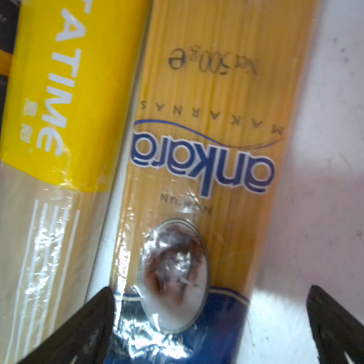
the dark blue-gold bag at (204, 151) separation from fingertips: 6 centimeters
